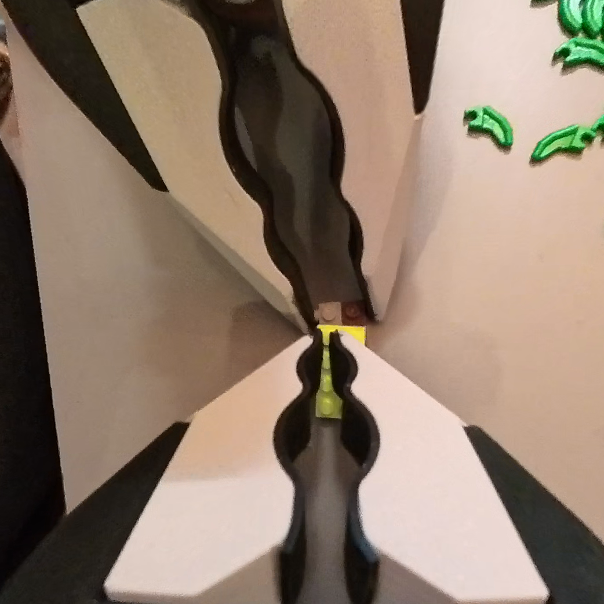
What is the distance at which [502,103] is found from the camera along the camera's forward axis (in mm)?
167

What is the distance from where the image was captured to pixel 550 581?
0.058 meters

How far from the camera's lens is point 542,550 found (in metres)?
0.062

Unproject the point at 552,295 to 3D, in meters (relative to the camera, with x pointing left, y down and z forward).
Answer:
(-0.082, 0.000, 0.149)

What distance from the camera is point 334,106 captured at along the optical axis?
12.1 cm

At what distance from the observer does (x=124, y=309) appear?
191 millimetres

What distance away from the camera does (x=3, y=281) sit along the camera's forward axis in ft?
0.655

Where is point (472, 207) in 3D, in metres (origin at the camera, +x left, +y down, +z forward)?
(-0.059, -0.029, 0.162)

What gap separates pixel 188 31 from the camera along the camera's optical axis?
0.115 metres

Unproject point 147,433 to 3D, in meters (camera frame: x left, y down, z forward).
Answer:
(0.059, 0.053, 0.178)

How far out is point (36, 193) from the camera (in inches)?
8.37

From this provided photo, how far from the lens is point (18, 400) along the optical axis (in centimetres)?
19.0
